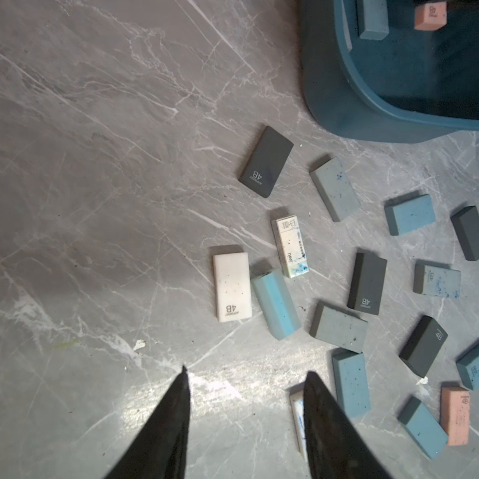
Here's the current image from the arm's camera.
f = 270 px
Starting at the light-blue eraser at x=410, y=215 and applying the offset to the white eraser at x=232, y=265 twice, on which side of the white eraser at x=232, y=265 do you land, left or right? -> Left.
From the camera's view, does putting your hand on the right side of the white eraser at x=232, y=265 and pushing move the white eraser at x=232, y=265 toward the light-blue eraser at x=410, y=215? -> No.
